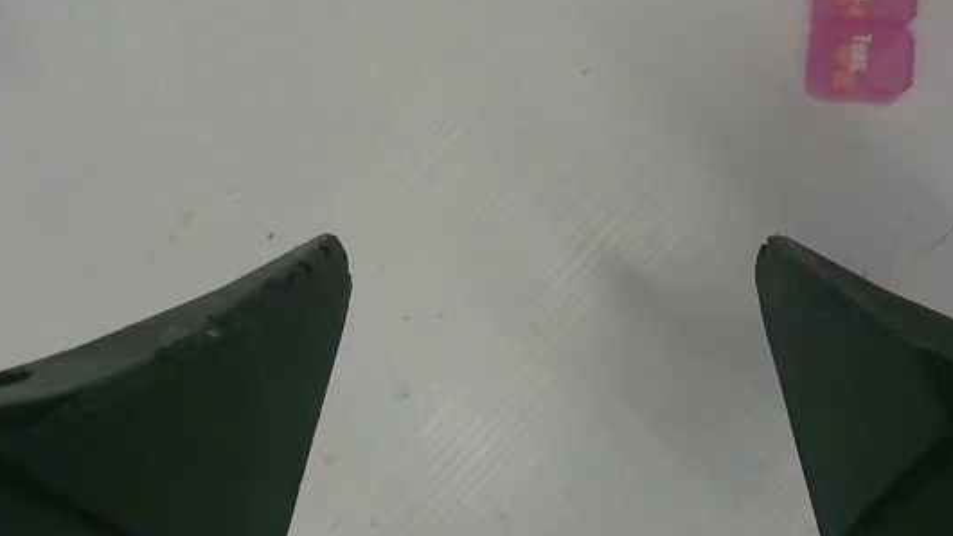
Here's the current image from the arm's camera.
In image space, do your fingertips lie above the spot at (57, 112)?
no
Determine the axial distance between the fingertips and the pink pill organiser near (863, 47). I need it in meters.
0.131 m
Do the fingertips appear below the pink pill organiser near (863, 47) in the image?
yes
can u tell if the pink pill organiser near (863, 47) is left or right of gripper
right
